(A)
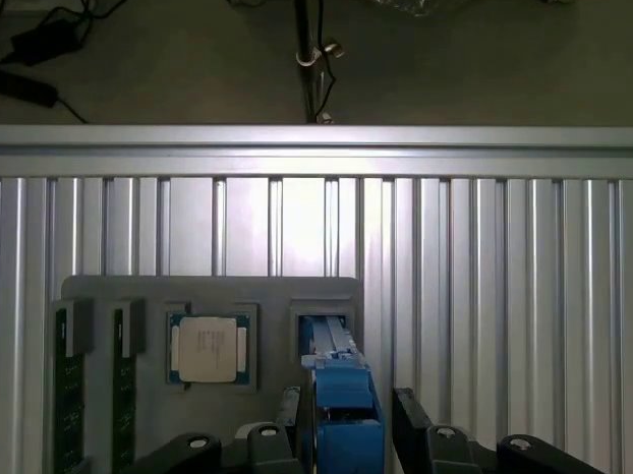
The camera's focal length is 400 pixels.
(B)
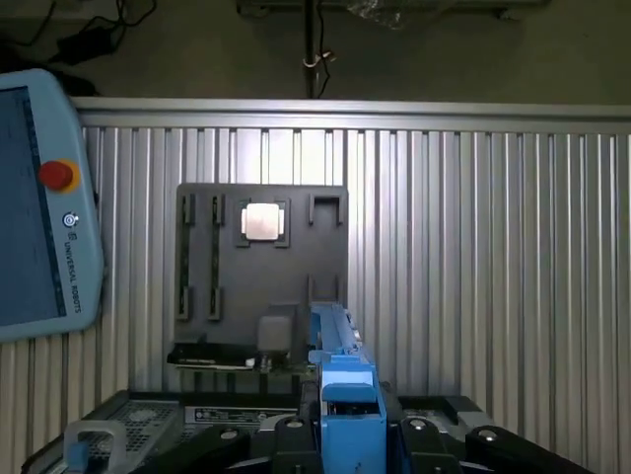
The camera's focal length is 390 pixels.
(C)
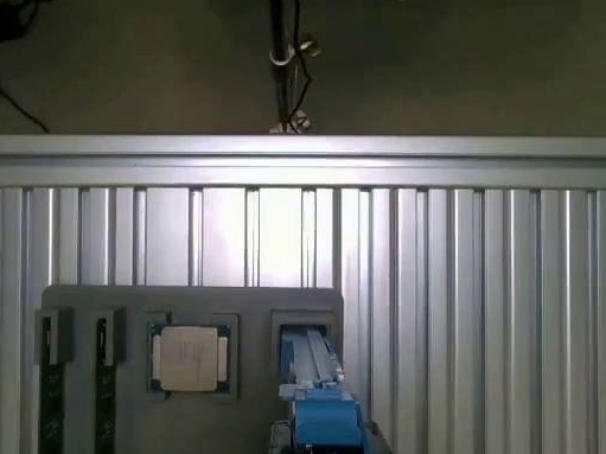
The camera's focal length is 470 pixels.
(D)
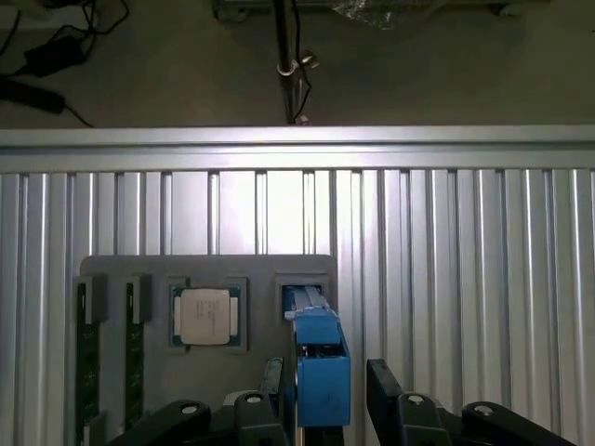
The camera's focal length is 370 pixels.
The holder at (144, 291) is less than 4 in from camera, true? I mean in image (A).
no

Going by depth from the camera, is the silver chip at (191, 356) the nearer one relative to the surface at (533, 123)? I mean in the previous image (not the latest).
yes

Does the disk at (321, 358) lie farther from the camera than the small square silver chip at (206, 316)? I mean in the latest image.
no

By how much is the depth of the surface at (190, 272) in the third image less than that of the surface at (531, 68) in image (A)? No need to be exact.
32 in

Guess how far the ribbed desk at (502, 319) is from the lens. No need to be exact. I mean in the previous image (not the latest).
approximately 13 in

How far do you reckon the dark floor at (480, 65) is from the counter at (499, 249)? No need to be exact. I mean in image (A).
approximately 41 in

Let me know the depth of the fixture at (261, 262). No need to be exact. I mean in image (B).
approximately 18 in

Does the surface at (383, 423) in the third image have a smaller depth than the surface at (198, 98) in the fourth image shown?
yes

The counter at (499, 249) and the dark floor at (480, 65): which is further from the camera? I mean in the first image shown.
the dark floor

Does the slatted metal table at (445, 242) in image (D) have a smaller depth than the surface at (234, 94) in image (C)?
yes

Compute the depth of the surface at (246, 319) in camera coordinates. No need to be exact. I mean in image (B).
approximately 18 in

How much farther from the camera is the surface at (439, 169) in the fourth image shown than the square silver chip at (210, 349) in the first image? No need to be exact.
2 in

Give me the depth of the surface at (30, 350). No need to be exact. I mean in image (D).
approximately 12 in

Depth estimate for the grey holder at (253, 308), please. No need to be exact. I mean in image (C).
approximately 12 in

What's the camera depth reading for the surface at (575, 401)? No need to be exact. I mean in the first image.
approximately 11 in

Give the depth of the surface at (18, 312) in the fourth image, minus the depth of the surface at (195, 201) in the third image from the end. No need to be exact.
-6 in

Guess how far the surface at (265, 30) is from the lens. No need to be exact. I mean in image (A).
approximately 45 in

